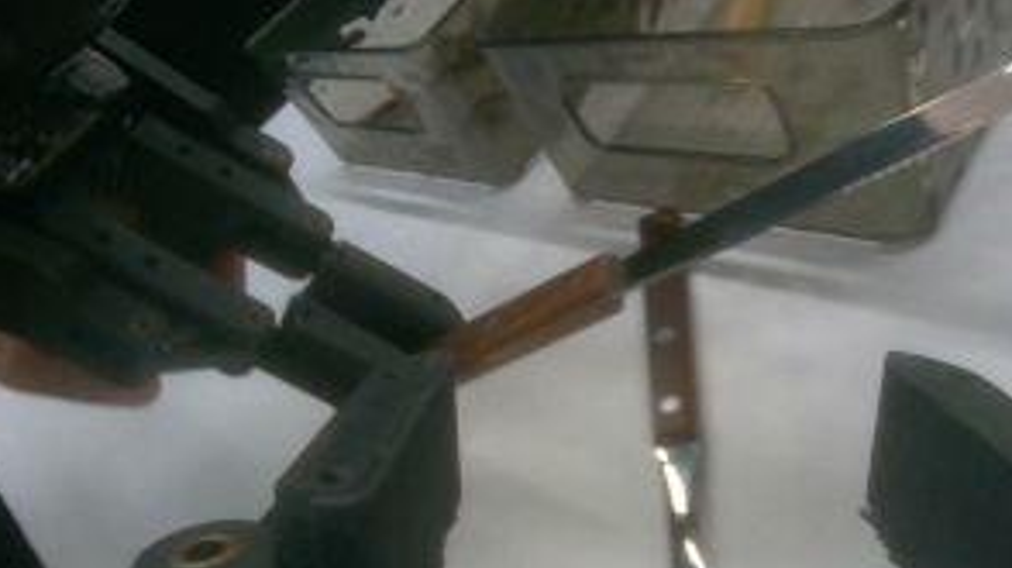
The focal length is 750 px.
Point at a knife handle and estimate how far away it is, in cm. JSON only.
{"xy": [555, 308], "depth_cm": 16.7}
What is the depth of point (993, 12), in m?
0.217
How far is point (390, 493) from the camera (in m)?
0.069
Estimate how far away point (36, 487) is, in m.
0.358
